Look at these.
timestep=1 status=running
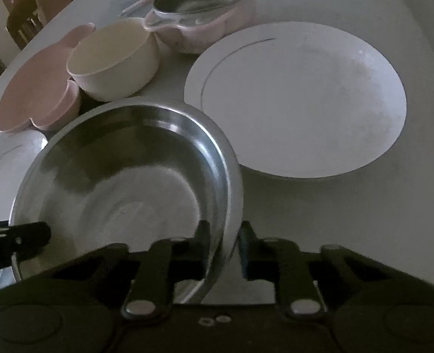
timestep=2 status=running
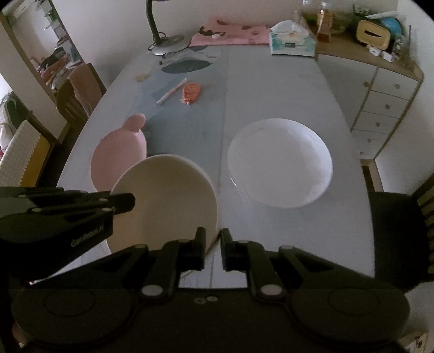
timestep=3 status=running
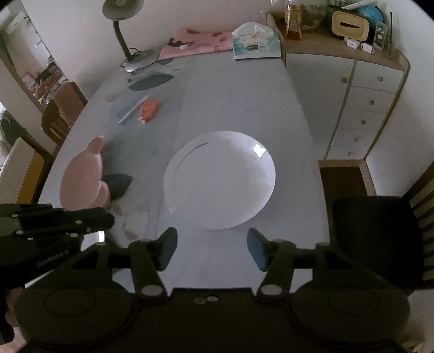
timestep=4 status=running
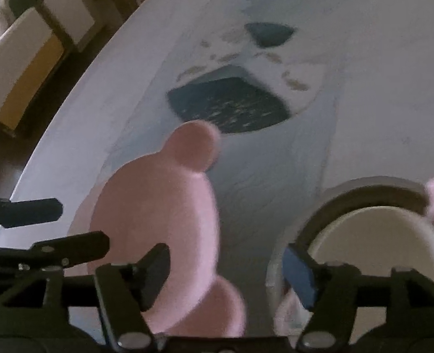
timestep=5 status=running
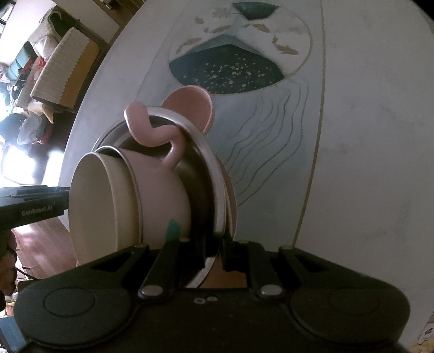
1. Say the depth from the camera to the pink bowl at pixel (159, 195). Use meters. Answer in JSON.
{"value_m": 0.132}
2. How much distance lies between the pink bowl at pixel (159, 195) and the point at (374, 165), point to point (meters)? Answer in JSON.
{"value_m": 0.234}
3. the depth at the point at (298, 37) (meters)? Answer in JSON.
{"value_m": 0.231}
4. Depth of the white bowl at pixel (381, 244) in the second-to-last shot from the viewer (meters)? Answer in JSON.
{"value_m": 0.206}
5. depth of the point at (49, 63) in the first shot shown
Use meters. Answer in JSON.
{"value_m": 0.375}
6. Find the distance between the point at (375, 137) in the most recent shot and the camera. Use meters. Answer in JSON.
{"value_m": 0.183}
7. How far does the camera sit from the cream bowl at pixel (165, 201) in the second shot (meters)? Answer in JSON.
{"value_m": 0.182}
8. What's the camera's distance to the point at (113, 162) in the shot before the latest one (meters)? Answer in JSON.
{"value_m": 0.438}
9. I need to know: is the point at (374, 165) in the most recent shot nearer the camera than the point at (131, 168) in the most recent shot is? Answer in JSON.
{"value": false}
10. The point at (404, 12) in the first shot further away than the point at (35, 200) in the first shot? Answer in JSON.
{"value": true}
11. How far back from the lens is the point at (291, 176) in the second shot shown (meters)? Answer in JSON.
{"value_m": 0.371}
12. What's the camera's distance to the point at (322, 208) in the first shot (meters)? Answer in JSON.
{"value_m": 0.202}
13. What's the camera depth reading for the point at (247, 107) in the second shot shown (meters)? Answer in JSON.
{"value_m": 0.476}
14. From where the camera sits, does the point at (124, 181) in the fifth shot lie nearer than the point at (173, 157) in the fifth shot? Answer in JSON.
{"value": true}
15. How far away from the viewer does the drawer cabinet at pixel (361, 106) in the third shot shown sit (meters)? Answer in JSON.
{"value_m": 0.692}
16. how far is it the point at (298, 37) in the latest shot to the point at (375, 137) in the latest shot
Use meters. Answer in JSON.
{"value_m": 0.190}
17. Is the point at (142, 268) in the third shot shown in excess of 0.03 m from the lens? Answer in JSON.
{"value": true}
